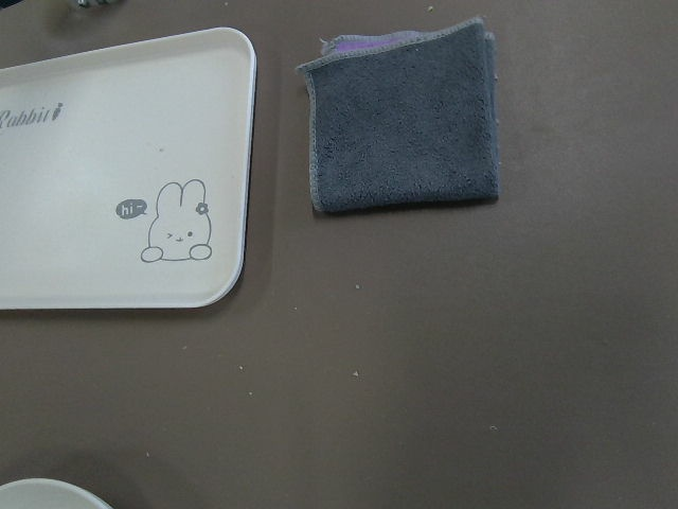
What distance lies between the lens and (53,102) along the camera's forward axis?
1.427ft

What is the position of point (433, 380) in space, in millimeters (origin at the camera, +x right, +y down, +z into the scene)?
(56, 77, 295)

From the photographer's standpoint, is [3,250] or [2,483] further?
[3,250]

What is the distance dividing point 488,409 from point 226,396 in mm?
169

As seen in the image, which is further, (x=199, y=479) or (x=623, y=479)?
(x=199, y=479)

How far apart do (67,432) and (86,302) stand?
0.10 meters

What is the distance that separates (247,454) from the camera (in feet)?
1.04

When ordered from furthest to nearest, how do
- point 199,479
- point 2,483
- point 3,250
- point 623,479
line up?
point 3,250 → point 2,483 → point 199,479 → point 623,479

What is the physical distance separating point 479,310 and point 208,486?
208mm

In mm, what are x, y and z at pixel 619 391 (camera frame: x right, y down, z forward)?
(152, 76, 267)

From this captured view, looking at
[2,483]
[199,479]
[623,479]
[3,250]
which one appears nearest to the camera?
[623,479]

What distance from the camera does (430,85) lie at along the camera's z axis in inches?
12.91

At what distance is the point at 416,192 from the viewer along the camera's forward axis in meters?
0.31

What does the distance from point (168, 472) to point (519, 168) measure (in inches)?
12.00

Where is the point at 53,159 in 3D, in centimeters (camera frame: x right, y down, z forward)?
(-24.6, -8.0, 41.9)

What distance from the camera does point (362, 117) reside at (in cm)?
33.7

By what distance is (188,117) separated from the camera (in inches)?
15.33

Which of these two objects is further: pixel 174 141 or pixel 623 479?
pixel 174 141

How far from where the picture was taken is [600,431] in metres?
0.27

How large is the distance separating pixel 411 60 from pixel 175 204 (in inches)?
7.96

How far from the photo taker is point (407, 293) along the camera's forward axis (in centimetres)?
31.1

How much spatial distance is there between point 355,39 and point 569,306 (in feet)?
0.76

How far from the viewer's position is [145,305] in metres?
0.35
